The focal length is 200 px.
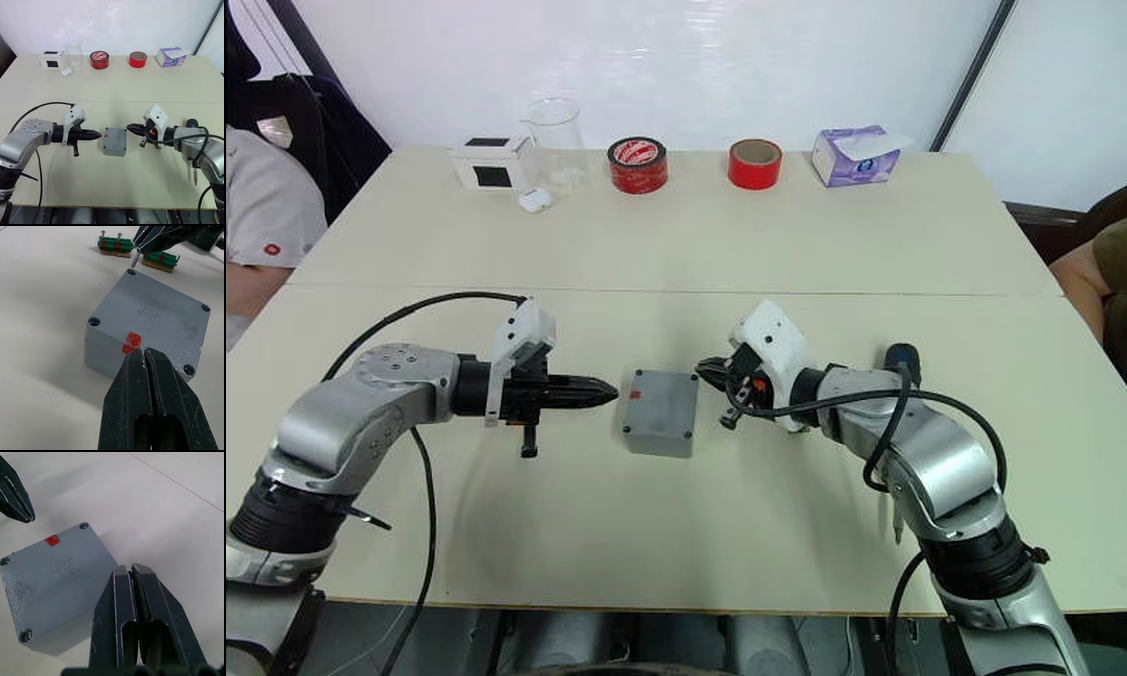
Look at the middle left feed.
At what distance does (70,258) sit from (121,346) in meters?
0.170

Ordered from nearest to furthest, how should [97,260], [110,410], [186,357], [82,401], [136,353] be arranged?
[110,410] → [136,353] → [186,357] → [82,401] → [97,260]

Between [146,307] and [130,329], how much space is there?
2.7 centimetres

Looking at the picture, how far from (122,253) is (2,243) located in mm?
149

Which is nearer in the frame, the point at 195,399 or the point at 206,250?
the point at 195,399

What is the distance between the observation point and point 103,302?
5.58 inches

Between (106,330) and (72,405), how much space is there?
0.211 ft

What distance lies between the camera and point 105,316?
135mm

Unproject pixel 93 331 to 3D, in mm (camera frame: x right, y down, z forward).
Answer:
(-12, -5, 130)

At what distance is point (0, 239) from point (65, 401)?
8.65 inches

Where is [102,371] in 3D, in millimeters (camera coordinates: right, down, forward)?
(-7, 27, 162)

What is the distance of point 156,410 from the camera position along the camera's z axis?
60mm

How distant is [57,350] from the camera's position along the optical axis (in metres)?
0.172

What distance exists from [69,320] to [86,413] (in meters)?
0.089

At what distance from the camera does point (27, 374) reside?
0.156 metres

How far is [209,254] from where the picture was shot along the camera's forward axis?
0.314m

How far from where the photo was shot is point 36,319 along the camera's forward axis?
187 mm

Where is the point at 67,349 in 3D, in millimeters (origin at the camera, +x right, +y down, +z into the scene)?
(-38, 10, 173)

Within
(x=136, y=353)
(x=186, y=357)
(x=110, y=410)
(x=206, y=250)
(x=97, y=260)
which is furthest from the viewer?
(x=206, y=250)

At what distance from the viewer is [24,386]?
15.1 centimetres

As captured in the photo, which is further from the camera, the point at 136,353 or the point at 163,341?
the point at 163,341

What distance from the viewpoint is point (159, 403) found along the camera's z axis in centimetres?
5.9

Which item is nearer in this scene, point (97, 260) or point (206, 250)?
point (97, 260)
